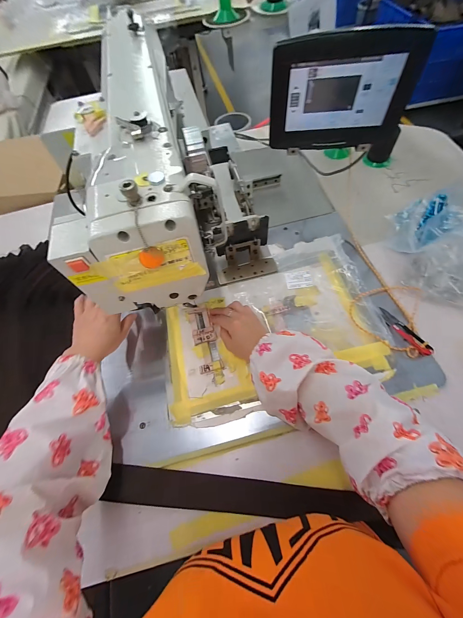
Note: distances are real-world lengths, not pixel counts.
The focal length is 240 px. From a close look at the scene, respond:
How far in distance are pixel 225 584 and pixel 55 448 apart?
213 mm

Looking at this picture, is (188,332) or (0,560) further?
(188,332)

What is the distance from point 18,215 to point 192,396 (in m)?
0.827

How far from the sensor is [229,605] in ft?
0.632

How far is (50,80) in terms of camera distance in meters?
1.550

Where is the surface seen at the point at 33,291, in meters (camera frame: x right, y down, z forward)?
(-0.392, -0.034, 0.481)

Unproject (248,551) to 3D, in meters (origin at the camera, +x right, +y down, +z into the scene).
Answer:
(0.015, 0.224, 0.225)

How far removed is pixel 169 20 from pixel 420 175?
5.204 feet

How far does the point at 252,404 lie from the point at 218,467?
10.3 cm

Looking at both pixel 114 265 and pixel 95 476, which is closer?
pixel 114 265

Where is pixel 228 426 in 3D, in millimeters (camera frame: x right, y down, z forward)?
(-4, 186, 383)

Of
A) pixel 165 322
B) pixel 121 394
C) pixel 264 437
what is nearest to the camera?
pixel 264 437

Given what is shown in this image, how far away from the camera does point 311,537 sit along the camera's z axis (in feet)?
0.717

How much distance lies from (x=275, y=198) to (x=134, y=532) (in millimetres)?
682

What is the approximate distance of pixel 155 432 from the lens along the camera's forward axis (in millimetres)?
384

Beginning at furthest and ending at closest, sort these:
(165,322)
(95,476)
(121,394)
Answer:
(165,322), (121,394), (95,476)

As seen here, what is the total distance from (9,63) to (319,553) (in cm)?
238.9

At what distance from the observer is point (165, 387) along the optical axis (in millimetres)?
413

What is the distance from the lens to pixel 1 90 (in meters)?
1.087

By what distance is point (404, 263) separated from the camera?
483 millimetres

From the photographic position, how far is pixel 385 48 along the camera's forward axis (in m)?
0.322

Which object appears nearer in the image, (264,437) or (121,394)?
(264,437)

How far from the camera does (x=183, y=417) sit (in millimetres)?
388
